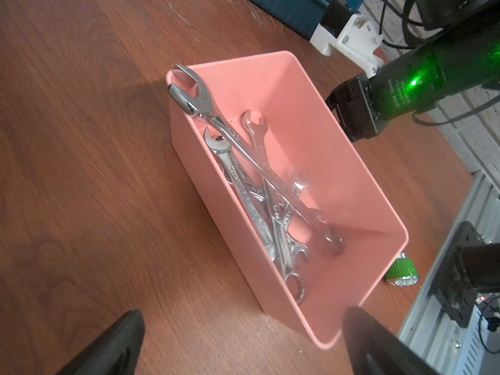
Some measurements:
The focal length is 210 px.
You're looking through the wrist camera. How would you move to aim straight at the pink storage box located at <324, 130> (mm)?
right by 89 / up by 35
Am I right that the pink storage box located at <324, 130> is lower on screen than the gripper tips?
no
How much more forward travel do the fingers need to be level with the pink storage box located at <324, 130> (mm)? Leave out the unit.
186
